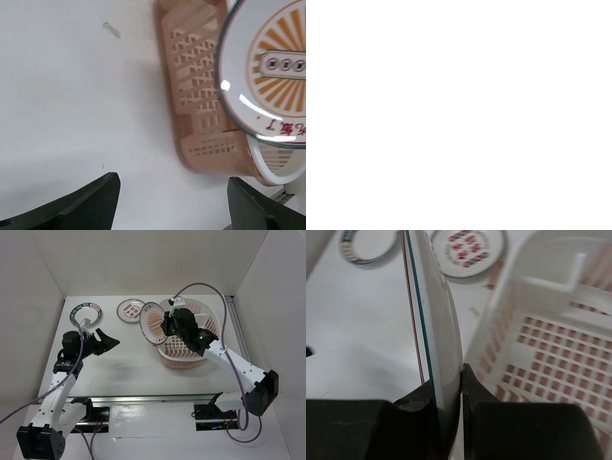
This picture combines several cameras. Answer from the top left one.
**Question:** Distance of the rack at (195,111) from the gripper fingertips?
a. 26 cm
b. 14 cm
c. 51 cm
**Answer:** a

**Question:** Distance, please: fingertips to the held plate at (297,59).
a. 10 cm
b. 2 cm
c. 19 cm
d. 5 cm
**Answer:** c

